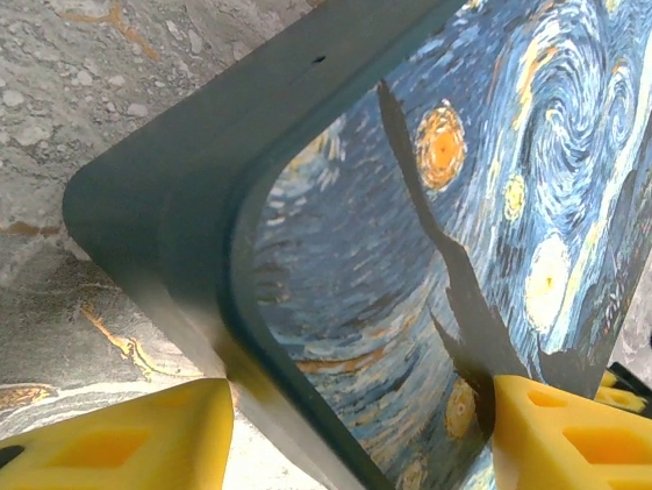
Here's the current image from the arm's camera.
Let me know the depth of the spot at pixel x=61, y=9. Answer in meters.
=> 0.097 m or so.
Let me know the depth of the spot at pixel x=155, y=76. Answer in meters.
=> 0.112 m or so.
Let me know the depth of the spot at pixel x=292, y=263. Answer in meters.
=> 0.056 m or so.
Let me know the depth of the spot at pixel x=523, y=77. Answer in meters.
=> 0.084 m or so.
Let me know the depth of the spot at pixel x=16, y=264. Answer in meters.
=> 0.098 m or so.
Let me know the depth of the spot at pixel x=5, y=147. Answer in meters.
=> 0.095 m or so.
